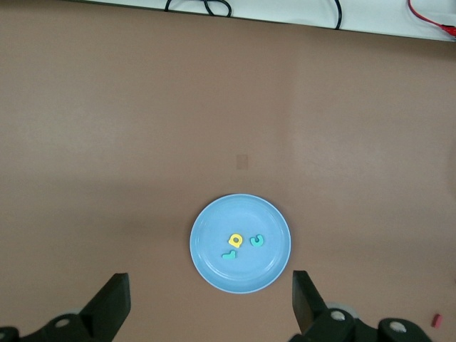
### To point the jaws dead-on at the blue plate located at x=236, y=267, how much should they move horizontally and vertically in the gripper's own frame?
0.9 inches right; 6.4 inches down

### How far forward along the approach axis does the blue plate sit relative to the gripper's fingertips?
15.1 inches

